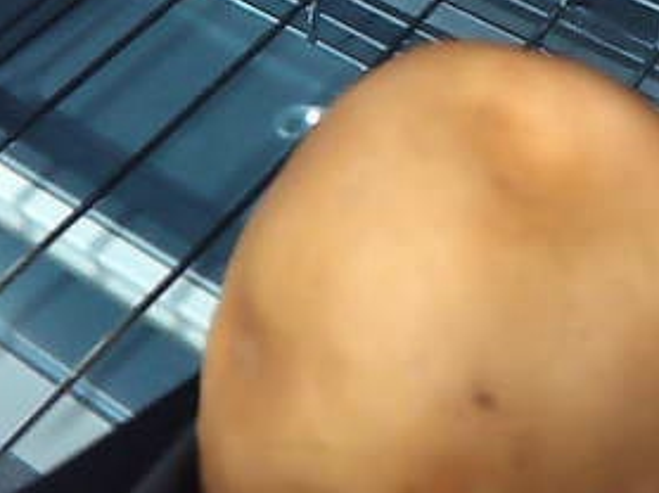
Tell me how far into the scene the surface at (171,216) sits, measured from the camera. (Unit: cm) Roughly is fine. Say it as you would aloud. -> twenty-nine centimetres
Between the surface at (273,107) and the surface at (363,439), which is further from where the shot was taken? -> the surface at (273,107)
what is distance between the potato near (484,406) and the surface at (363,439)
(Unit: cm) Roughly is fine. Say it as you would aloud. -> one centimetre
If I'm looking through this camera, how far away is the potato near (484,406), in cm? Roughly is fine. Say it as you would aloud. -> nine centimetres
